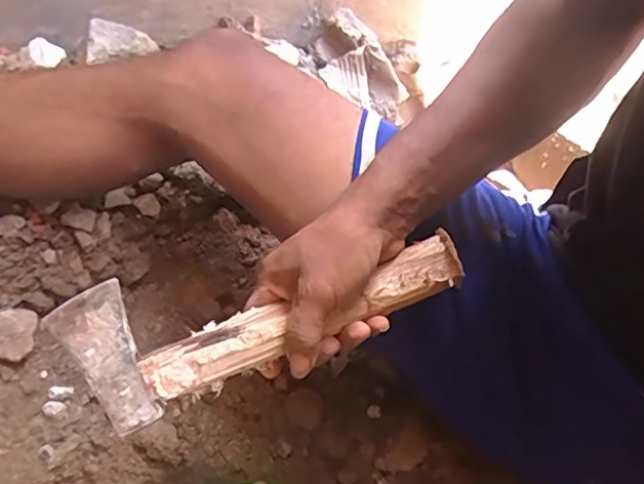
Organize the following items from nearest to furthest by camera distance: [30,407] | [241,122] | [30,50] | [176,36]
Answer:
1. [241,122]
2. [30,407]
3. [30,50]
4. [176,36]

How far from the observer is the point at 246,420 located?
58.8 centimetres

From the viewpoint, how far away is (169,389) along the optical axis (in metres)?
0.395

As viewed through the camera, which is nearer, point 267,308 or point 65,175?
point 267,308

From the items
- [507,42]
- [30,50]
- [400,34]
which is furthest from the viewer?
[400,34]

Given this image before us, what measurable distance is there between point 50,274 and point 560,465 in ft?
1.566

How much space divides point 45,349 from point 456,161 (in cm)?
43.5

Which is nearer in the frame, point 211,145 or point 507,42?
point 507,42

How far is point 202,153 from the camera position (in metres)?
0.493

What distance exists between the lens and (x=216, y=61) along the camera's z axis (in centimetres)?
49.0

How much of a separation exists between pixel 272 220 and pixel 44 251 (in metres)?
0.243

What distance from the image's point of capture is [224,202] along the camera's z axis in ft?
2.140

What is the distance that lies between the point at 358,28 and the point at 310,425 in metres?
0.506

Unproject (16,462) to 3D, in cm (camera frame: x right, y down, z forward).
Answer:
(-28.6, 20.7, 54.1)

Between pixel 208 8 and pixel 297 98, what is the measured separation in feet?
1.035

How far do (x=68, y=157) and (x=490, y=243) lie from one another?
1.193 feet

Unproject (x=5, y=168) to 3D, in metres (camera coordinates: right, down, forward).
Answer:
(-0.268, -0.062, 0.490)

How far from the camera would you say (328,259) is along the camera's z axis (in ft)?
1.231

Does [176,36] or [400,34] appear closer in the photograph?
[176,36]

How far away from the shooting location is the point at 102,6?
2.186ft

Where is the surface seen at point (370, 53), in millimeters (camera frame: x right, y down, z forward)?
(65, -250, 769)

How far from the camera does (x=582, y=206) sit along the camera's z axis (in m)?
0.424

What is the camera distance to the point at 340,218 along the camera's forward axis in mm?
383
